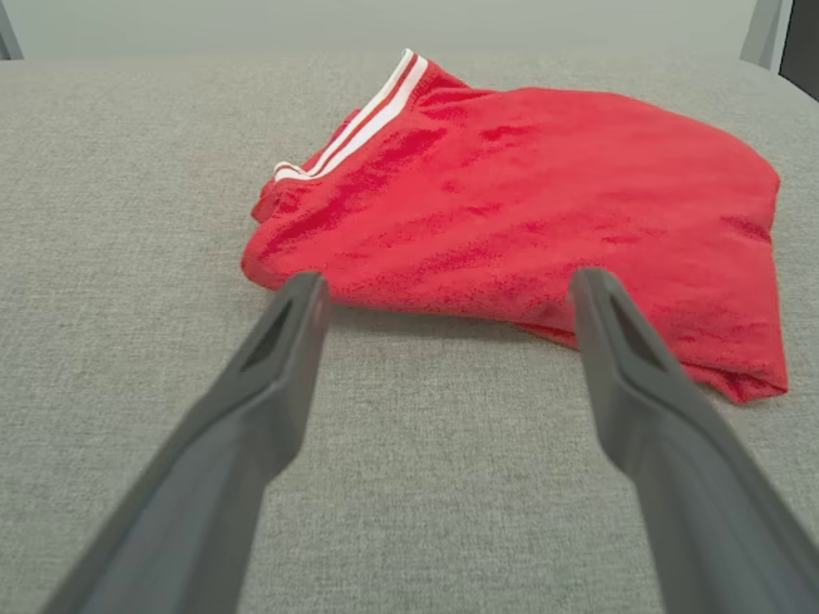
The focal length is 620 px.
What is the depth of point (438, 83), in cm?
34.5
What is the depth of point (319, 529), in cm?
18.5
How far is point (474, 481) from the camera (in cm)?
19.4
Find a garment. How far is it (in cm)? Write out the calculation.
Position in the image: (474, 189)
Edge pixels: (310, 159), (772, 271)
Apparent size = √((772 − 310)² + (271 − 159)²) = 475 px
Real size ≈ 18.9 cm
Depth = focal length × real size ÷ apparent size = 620 × 18.9 ÷ 475 = 24.7 cm
